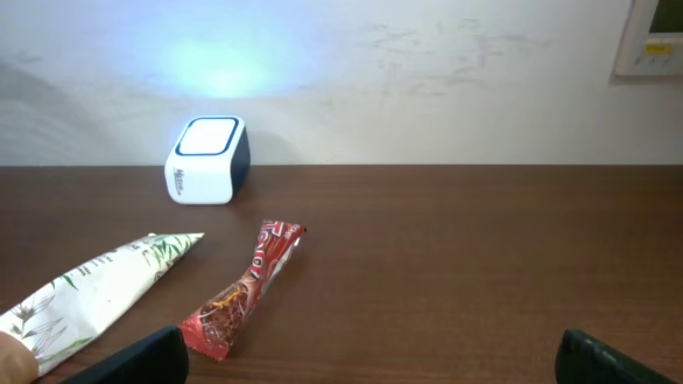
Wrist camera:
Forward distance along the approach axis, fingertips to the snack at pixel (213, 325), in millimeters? Still 167 millimeters.
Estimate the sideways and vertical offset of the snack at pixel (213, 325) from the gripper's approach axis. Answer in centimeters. Aligning the claw with the snack at pixel (213, 325) in the gripper frame takes 12.8 centimeters left and 14.2 centimeters down.
